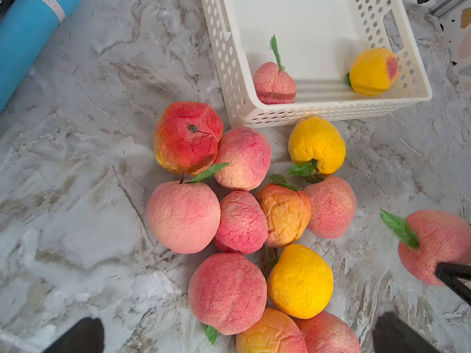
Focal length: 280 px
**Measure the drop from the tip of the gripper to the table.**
The tips are 21.1 cm up.

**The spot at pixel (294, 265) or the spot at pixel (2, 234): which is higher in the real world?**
It's the spot at pixel (294, 265).

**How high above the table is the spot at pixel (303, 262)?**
Its height is 6.3 cm.

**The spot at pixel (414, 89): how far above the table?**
Its height is 6.5 cm.

